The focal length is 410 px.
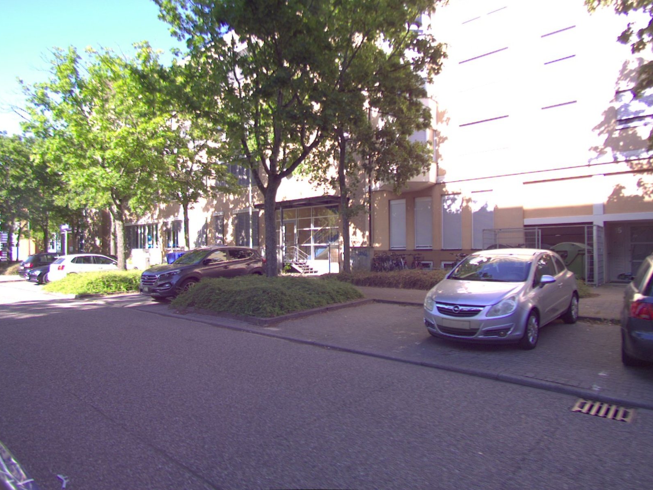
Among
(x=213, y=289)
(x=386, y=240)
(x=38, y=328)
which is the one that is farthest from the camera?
(x=386, y=240)

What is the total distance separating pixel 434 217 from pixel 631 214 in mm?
7133

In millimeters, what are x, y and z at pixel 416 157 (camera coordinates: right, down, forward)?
(3428, -3252, 15650)

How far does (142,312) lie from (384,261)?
10882 mm

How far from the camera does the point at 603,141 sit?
1475 cm

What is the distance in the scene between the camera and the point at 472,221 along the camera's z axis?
58.3 ft

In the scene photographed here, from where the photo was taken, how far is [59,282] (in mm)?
17700

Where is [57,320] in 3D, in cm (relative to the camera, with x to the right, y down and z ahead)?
(-635, 173, 945)

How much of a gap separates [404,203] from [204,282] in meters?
11.1

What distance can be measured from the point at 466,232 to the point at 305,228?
1272 centimetres

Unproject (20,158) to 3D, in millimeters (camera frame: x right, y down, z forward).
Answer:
(-23381, -6444, 30413)

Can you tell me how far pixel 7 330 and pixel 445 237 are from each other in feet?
52.4

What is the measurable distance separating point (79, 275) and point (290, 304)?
39.6 ft

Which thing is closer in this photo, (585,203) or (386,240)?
(585,203)

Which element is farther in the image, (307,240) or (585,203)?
(307,240)

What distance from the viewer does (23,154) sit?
31706 millimetres

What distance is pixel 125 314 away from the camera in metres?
10.6

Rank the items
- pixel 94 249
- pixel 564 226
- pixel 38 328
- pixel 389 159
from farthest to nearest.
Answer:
pixel 94 249
pixel 564 226
pixel 389 159
pixel 38 328

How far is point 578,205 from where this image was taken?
1535 centimetres

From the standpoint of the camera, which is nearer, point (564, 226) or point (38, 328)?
point (38, 328)

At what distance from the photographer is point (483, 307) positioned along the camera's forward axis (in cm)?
599

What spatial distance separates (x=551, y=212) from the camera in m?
15.9

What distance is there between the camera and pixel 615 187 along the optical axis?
14.6 m
